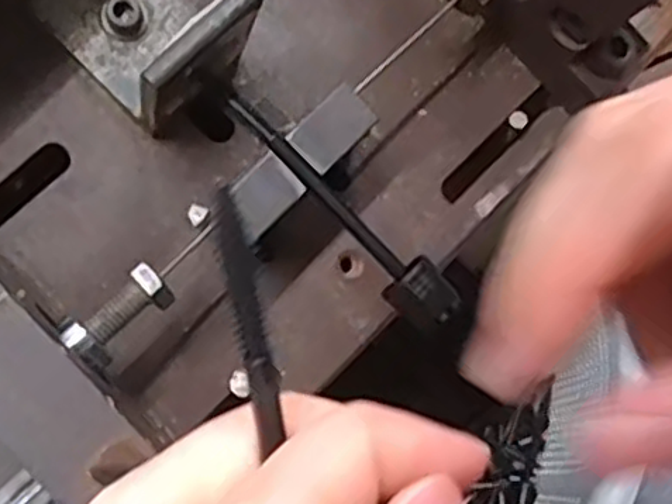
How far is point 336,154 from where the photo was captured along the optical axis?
216 millimetres

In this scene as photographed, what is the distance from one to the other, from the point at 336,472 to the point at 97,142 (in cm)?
15.5

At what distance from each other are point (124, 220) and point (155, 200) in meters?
0.010

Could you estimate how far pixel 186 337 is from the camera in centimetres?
23.5

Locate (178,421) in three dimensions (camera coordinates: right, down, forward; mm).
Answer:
(-43, 47, 231)

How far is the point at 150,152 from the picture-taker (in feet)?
0.777

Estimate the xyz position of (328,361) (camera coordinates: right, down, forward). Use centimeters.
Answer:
(-0.2, 3.1, 24.1)

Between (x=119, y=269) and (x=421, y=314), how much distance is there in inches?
3.32

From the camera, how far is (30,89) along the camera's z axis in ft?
0.757

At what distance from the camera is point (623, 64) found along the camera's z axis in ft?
0.812

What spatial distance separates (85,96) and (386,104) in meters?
0.088

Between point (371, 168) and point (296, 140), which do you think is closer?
point (296, 140)

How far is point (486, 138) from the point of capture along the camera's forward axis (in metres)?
0.263

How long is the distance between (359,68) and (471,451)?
15.6cm

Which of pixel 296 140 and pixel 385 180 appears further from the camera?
pixel 385 180

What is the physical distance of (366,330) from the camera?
0.805 feet

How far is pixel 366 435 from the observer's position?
11.2 cm

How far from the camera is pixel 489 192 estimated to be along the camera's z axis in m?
0.260

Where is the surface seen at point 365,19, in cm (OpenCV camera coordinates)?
(0.9, -7.1, 25.6)

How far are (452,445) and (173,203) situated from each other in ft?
0.458
